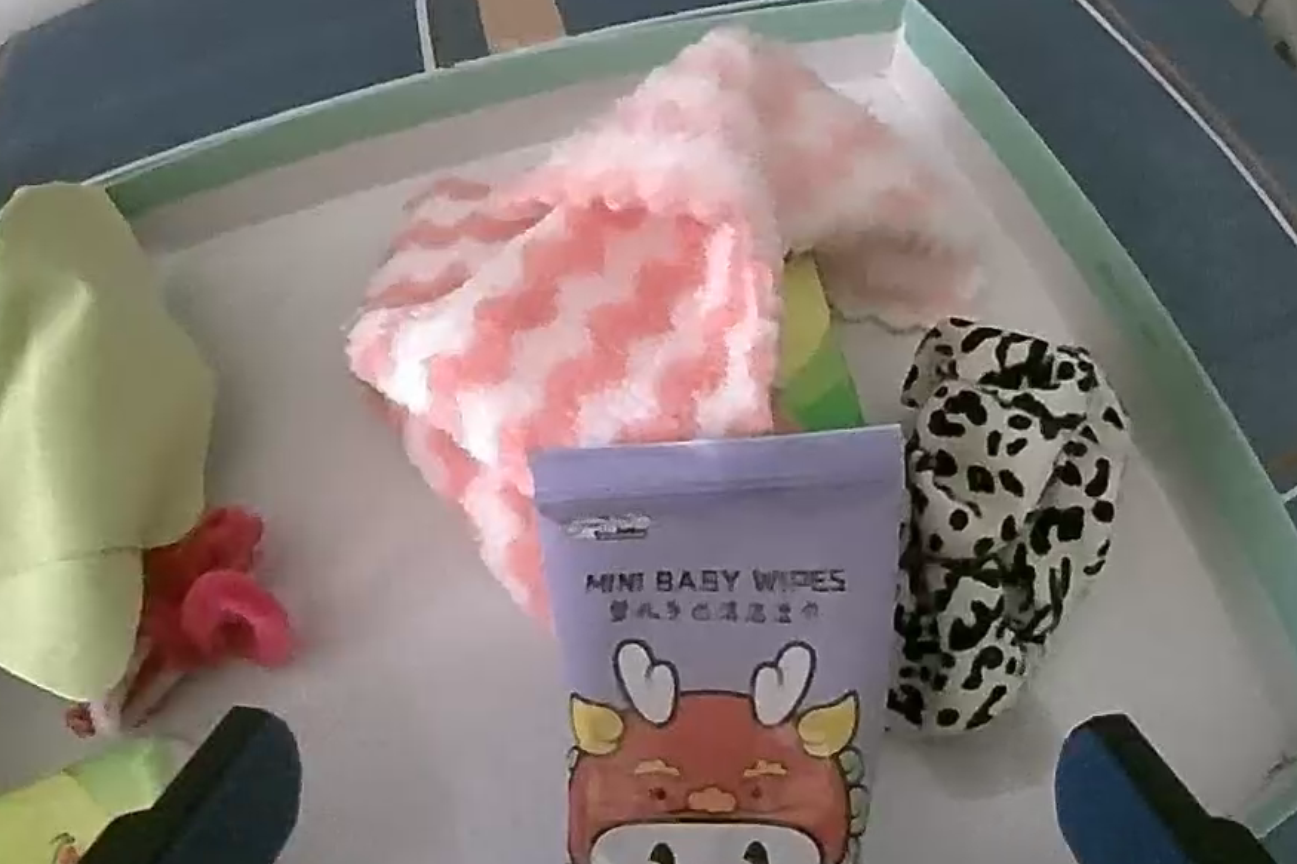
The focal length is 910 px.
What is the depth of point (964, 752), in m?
0.17
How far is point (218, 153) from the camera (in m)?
0.21
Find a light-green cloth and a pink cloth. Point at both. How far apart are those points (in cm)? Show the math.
Light-green cloth: pixel (57, 443), depth ≈ 14.7 cm
Pink cloth: pixel (599, 297), depth ≈ 15.6 cm
Offset across the image ≈ 10.8 cm
Depth offset = 15.6 − 14.7 = 0.9 cm
Distance = √(offset across the image² + depth offset²) = √(10.8² + 0.9²) = 10.8 cm
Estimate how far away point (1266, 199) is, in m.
0.24
